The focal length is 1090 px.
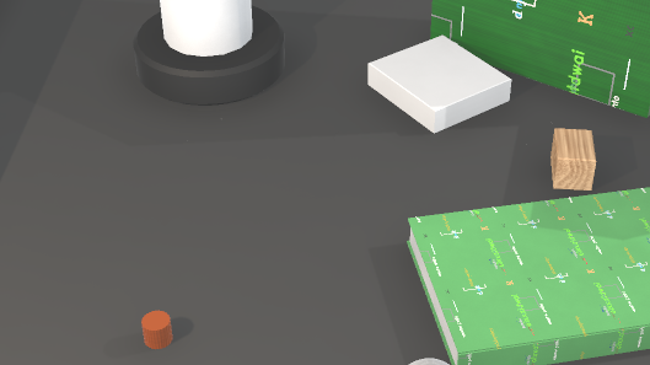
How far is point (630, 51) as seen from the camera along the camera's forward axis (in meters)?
0.894

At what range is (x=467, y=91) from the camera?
35.92 inches

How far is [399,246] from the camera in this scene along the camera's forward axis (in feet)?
2.603

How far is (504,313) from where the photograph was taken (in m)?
0.705

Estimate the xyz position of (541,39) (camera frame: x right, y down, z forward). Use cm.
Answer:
(18.9, -12.4, 94.1)

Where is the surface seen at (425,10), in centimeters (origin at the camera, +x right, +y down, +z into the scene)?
(10.0, -17.1, 107.3)

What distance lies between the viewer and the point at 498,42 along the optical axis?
0.970 meters

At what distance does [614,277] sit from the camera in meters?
0.731

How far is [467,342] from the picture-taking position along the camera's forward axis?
686 mm

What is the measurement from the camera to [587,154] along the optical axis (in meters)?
0.829

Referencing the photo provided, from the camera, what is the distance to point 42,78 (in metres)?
0.980

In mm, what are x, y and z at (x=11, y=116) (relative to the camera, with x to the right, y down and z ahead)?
(-266, -56, 933)
